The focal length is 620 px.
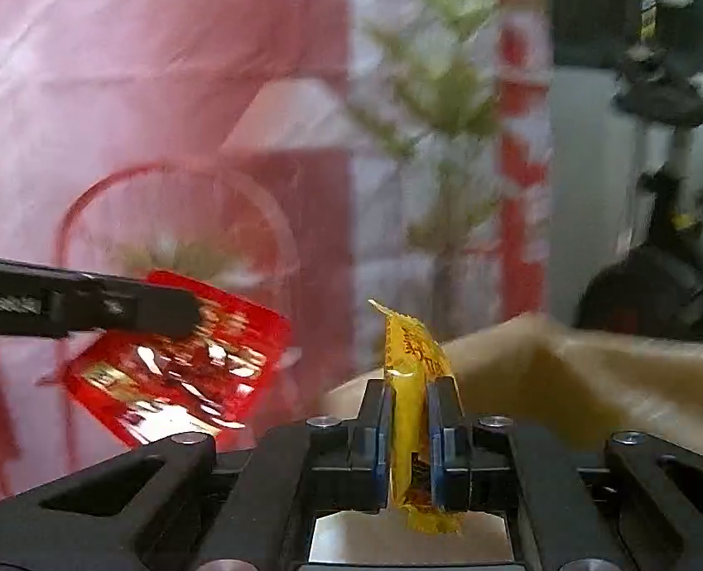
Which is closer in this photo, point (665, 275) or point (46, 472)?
point (46, 472)

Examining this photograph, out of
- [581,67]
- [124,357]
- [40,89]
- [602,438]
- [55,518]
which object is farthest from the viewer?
[581,67]

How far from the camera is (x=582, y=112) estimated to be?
4.994 ft

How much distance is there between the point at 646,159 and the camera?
62.47 inches

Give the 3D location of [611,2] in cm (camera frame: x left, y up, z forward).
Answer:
(-76.4, 84.2, 159.2)

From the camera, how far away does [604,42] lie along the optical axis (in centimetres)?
118.5

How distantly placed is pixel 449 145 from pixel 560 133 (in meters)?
0.58

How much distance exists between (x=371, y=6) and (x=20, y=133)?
63.1cm

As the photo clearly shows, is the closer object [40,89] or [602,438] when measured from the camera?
[602,438]

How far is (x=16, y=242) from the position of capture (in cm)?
92.6

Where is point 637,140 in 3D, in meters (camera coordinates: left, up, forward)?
(-0.798, 0.404, 1.574)

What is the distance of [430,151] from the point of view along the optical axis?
1.09 m

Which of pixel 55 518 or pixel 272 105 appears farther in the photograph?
pixel 272 105

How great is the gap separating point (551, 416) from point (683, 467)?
33.8 centimetres

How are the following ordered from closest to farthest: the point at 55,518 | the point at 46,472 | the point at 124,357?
the point at 55,518
the point at 124,357
the point at 46,472

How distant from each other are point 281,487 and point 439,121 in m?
1.06

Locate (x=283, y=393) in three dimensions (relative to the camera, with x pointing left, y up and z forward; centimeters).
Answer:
(12.7, -19.9, 112.9)

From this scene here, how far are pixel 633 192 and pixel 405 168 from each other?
33.84 inches

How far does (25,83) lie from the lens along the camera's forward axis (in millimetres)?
867

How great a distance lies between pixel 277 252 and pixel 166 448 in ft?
3.21

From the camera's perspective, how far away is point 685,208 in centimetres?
115.8

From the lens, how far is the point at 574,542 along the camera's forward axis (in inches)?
2.43

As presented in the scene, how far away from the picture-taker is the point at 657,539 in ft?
0.21
